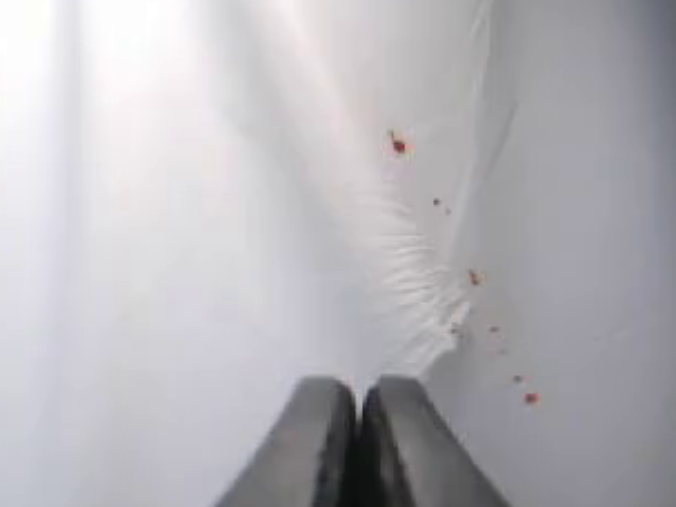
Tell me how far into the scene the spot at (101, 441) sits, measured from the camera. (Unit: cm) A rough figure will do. The spot at (101, 441) sits about 99 cm away.
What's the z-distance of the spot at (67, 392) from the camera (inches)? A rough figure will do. Somewhere near 39 in.
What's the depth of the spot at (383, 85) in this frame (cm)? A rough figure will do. Close to 98 cm.
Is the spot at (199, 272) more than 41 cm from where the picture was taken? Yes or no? Yes.
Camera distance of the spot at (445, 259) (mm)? 981 mm, roughly.
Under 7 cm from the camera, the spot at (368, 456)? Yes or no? No.
